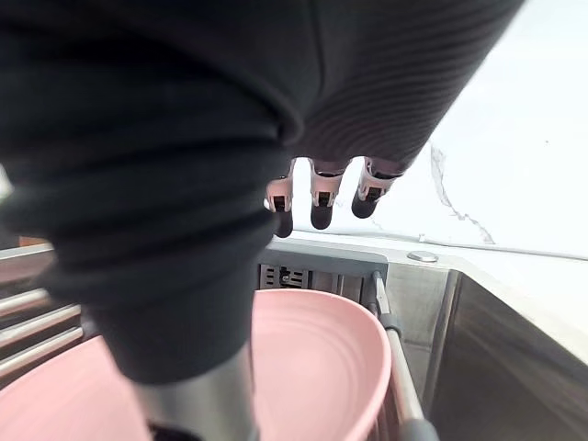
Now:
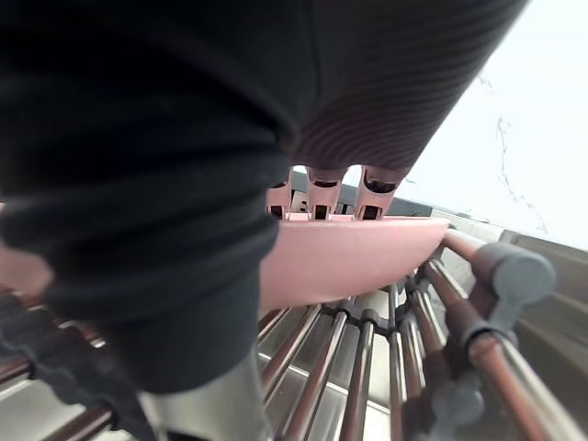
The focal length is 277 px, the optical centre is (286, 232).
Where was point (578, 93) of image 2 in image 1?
[496, 117]
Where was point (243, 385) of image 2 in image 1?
on the gripper
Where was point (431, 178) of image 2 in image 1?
[383, 212]
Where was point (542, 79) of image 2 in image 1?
[462, 111]
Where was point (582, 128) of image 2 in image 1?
[507, 147]
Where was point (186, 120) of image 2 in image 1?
on the gripper
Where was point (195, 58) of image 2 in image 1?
on the gripper
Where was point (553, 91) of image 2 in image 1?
[474, 119]
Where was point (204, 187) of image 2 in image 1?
on the gripper
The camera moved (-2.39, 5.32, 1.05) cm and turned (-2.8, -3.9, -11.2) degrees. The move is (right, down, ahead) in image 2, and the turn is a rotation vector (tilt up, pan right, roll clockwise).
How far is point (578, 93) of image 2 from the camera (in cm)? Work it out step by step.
In image 1: (496, 117)
Lens distortion: too large to triangulate
Depth ≈ 29.2 cm
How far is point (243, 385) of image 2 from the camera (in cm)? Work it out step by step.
In image 1: it moves with the camera, so can't triangulate
Depth ≈ 6.6 cm
